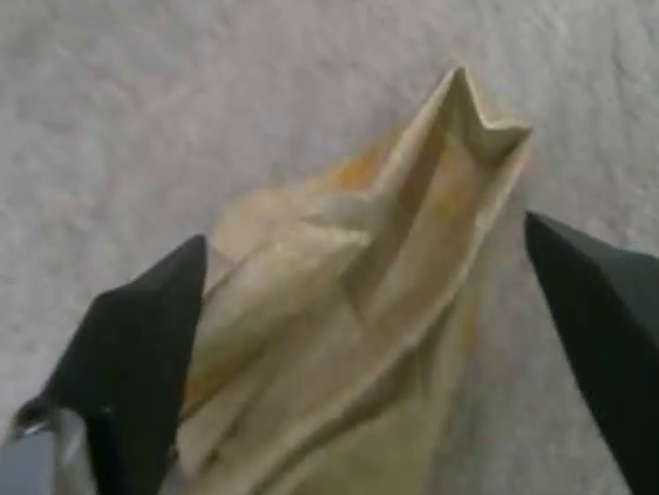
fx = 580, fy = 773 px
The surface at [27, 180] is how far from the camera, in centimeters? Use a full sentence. The camera is separated from the surface at [27, 180] by 18.5 cm.
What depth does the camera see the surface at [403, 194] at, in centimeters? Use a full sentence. Measured from the camera, the surface at [403, 194] is 15.4 cm away.
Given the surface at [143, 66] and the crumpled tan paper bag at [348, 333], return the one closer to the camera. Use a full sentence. Of the surface at [143, 66] and the crumpled tan paper bag at [348, 333], the shallower in depth is the crumpled tan paper bag at [348, 333].
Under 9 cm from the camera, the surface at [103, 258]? No.
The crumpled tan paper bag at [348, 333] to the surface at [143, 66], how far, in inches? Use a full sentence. The distance from the crumpled tan paper bag at [348, 333] to the surface at [143, 66] is 3.9 in.
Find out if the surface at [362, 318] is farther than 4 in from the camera Yes.
